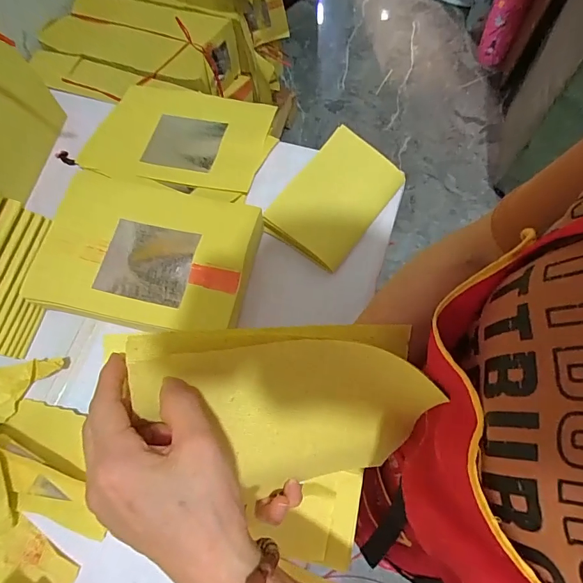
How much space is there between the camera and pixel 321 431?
0.307 metres

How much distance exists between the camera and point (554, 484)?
163 millimetres

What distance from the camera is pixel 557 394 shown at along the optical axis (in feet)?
0.579

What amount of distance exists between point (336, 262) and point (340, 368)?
0.711ft

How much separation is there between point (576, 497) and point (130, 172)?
0.561 meters

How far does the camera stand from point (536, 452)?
0.569 ft

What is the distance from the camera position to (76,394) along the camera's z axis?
0.453 m

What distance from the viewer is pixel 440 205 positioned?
5.100ft

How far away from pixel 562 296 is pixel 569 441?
6.2cm

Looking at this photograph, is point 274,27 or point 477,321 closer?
point 477,321

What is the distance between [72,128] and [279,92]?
45.08 inches

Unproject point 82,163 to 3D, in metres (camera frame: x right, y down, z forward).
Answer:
(-0.288, -0.177, 0.551)

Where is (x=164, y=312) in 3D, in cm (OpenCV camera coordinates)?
(-13.7, 2.3, 43.2)

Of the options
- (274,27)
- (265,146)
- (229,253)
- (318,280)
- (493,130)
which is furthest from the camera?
(493,130)

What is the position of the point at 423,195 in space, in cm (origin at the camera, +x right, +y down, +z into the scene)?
(51.6, -37.4, 156.5)

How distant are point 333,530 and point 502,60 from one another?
204.9 cm

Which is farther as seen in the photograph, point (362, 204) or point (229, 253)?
point (362, 204)

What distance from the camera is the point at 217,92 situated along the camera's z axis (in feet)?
3.651

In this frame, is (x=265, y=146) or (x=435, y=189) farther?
(x=435, y=189)

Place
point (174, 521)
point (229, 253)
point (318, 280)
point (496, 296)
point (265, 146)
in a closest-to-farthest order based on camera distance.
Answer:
point (174, 521) < point (496, 296) < point (229, 253) < point (318, 280) < point (265, 146)

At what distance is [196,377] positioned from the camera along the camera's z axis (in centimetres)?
25.2

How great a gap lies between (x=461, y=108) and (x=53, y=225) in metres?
1.772

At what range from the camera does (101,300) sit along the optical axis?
1.444 feet
